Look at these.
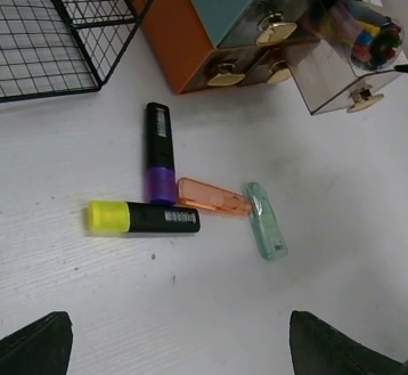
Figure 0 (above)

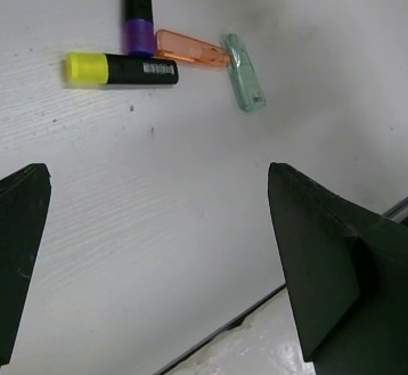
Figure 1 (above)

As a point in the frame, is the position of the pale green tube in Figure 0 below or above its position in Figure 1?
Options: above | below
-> below
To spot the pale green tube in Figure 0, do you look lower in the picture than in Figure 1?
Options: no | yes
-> yes
